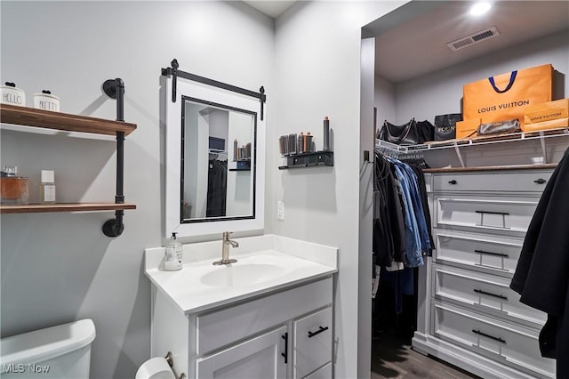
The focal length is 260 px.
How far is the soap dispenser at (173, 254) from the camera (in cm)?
138.0
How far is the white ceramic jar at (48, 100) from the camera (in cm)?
101.7
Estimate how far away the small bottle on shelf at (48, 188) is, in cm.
107.8
